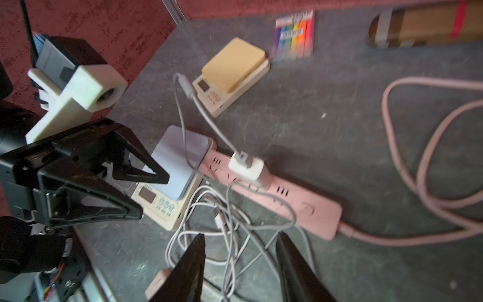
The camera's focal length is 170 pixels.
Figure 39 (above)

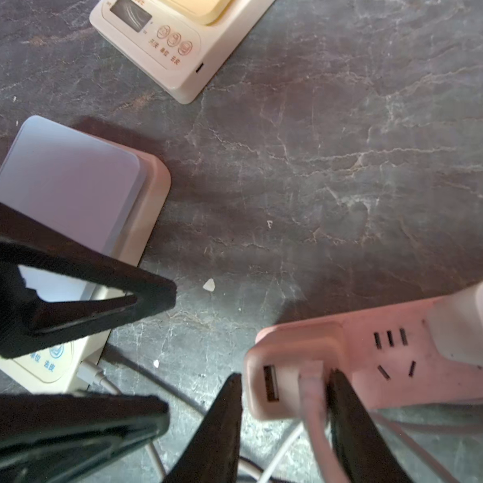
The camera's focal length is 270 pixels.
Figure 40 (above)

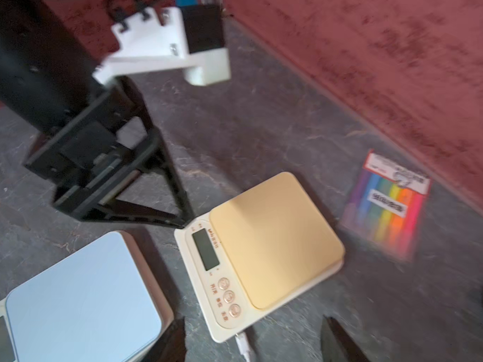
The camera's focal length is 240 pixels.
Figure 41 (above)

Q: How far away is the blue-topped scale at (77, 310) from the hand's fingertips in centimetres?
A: 23.8 centimeters
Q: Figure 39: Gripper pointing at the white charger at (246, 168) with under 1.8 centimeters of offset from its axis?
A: no
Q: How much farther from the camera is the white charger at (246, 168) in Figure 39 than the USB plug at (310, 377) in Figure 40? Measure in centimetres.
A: 13.0 centimeters
